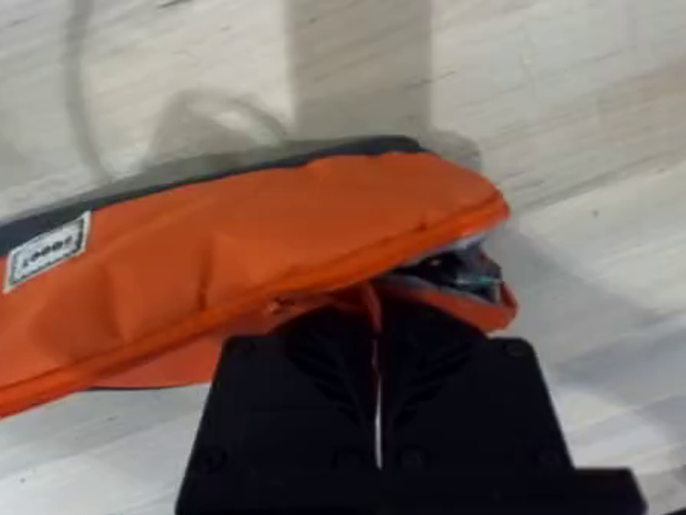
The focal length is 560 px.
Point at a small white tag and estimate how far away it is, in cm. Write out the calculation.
Location: (57, 245)
Edges: (7, 272), (89, 228)
Span in pixels = sqrt((89 - 7)**2 + (272 - 228)**2) = 93 px
Actual span ~ 3.6 cm
Distance = focal length * actual span / span in pixels = 560 * 3.6 / 93 = 21.7 cm
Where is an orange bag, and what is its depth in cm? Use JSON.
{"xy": [98, 297], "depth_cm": 19.4}
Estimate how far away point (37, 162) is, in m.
0.233
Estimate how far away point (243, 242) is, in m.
0.188
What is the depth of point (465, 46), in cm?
23.6
